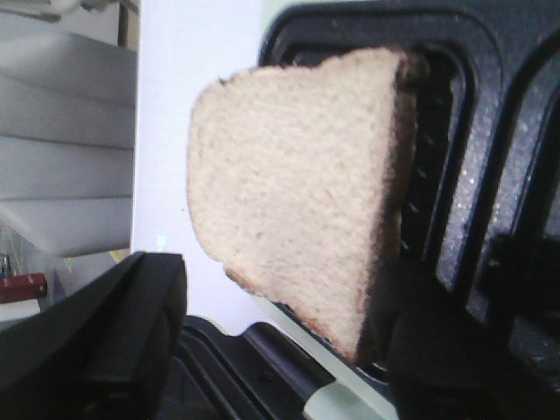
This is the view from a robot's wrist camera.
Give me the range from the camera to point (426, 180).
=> 0.137 meters
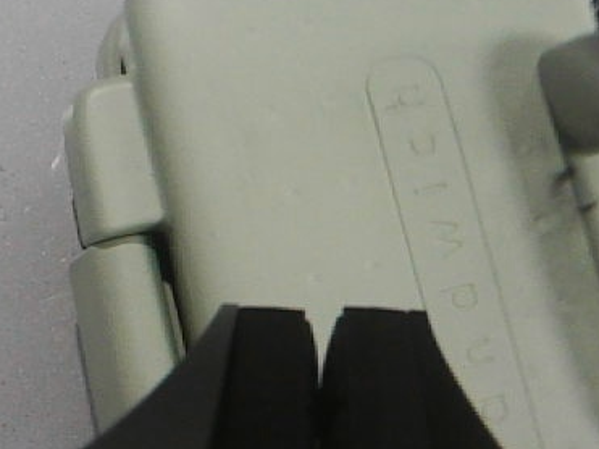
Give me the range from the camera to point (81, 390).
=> 0.304 meters
